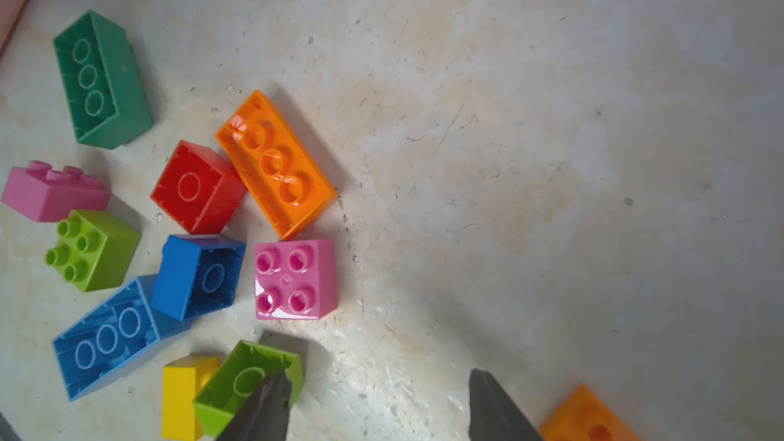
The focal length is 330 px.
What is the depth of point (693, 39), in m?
0.127
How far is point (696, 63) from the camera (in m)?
0.126
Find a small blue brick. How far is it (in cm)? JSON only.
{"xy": [199, 274], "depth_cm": 15.3}
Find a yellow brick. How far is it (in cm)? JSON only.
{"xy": [193, 369], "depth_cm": 15.9}
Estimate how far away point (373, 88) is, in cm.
16.0
